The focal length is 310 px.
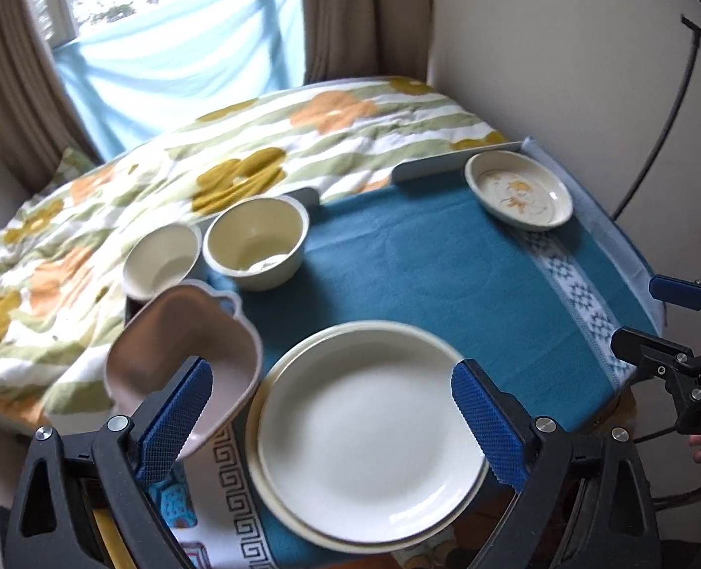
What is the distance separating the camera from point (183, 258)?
1.142 feet

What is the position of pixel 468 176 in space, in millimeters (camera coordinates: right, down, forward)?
(166, -148, 385)

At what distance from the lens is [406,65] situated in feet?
3.755

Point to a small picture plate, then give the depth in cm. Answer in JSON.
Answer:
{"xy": [519, 196], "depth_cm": 40.0}

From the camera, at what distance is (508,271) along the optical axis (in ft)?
1.096

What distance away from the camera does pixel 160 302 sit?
26.1cm

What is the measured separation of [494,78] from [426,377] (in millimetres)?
1112

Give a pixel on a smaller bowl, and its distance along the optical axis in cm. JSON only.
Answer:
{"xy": [163, 260], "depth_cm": 33.9}

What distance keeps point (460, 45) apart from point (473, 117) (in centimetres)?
38.6

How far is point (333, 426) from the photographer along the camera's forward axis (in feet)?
0.755

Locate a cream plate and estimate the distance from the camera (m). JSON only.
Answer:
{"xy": [270, 505], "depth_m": 0.181}

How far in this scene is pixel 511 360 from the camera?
0.273m

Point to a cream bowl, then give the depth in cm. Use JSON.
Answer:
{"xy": [257, 248], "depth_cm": 35.3}

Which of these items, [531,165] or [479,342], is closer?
[479,342]

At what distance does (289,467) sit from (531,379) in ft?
0.787

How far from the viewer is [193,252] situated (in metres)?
0.341

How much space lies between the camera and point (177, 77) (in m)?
0.981

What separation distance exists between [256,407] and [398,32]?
148.1 cm

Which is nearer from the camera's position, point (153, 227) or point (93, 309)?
point (93, 309)

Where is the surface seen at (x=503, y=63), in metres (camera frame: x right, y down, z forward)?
(0.548, -0.755, 0.750)

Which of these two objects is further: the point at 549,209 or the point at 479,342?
the point at 549,209

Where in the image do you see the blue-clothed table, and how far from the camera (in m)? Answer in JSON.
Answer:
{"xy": [432, 280], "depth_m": 0.332}

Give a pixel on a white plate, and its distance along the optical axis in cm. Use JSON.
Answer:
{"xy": [368, 433], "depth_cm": 22.6}
